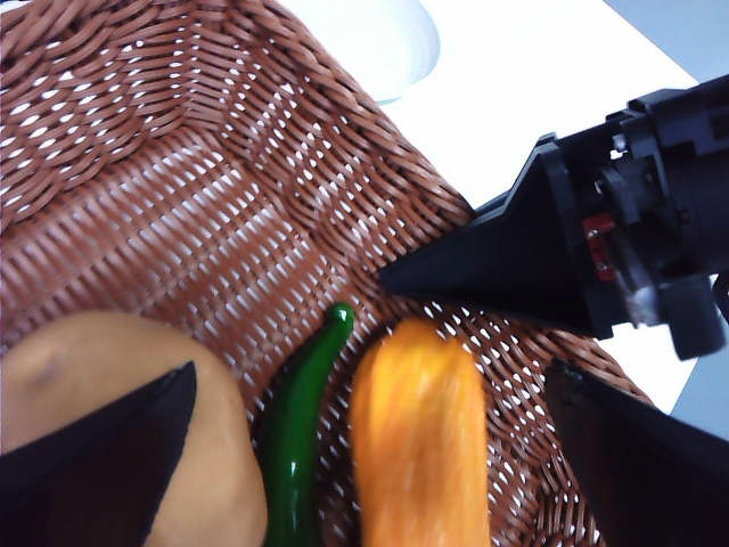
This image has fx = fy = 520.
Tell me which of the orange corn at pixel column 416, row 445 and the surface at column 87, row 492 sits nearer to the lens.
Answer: surface at column 87, row 492
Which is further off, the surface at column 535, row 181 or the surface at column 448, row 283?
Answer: surface at column 448, row 283
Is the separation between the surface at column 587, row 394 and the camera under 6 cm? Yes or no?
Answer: no
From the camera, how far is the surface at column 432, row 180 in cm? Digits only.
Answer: 22.4
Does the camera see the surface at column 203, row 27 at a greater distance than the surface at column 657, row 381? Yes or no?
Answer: no
